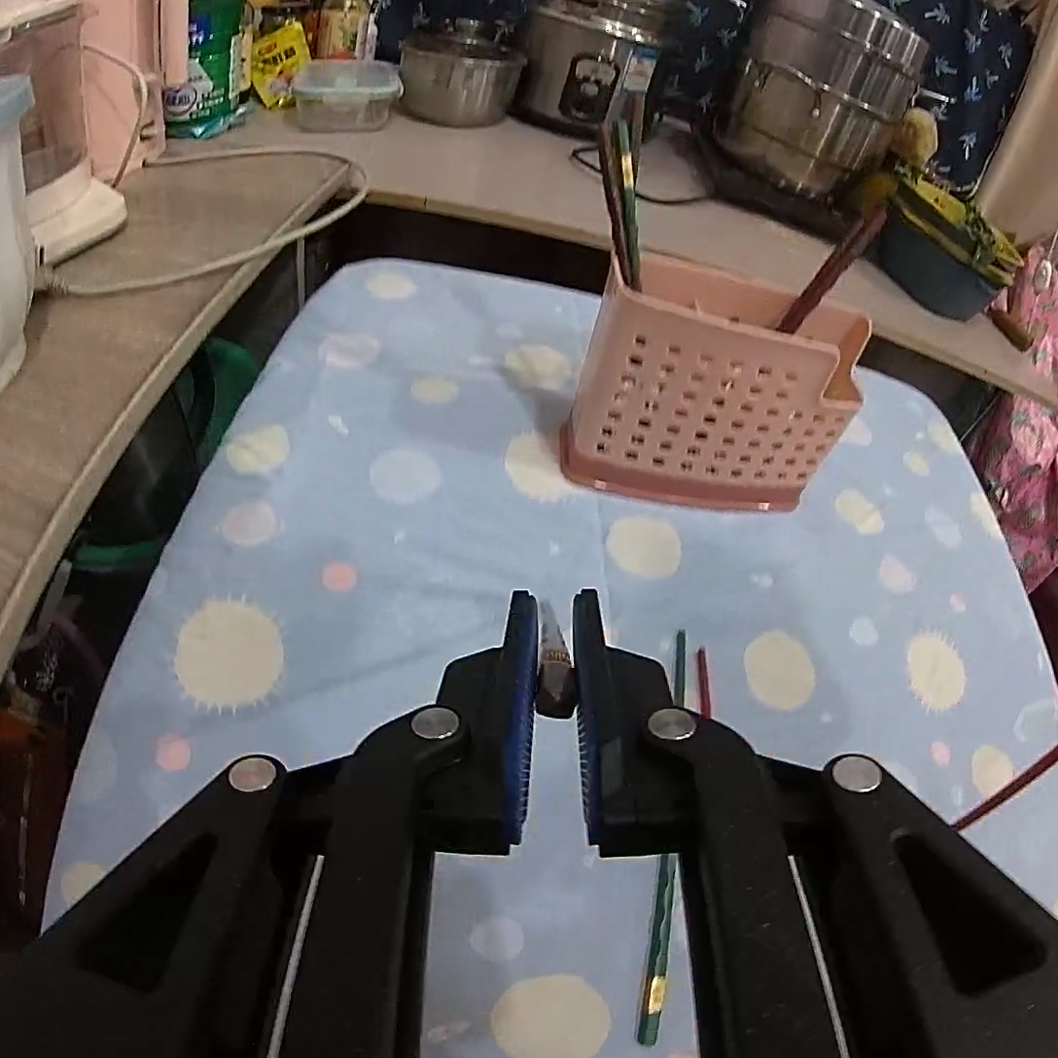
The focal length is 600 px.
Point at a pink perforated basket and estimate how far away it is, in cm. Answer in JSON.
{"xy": [700, 405], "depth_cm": 35.1}
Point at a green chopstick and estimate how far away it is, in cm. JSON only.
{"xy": [657, 959], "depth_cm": 20.2}
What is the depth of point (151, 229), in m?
0.399
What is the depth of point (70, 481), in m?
0.237
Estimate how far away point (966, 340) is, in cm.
71.2
